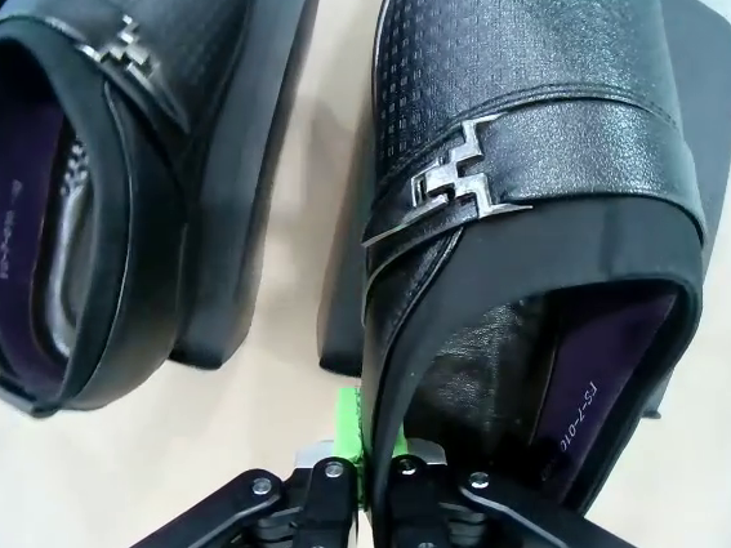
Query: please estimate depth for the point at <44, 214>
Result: 15.8 centimeters.
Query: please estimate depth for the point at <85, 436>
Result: 26.8 centimeters.
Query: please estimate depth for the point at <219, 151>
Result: 19.9 centimeters.
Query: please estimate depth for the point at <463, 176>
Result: 8.6 centimeters.
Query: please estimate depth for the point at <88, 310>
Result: 12.1 centimeters.
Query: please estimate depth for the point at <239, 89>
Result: 19.5 centimeters.
